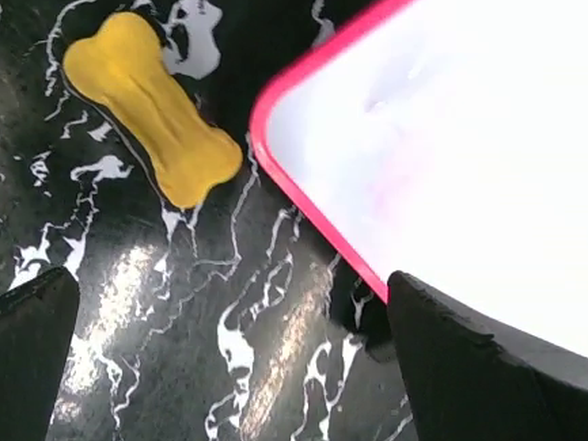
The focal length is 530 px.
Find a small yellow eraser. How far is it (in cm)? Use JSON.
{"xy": [113, 68], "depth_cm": 18.9}
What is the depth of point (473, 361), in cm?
9.3
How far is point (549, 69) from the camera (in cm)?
17.3
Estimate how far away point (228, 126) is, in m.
0.226
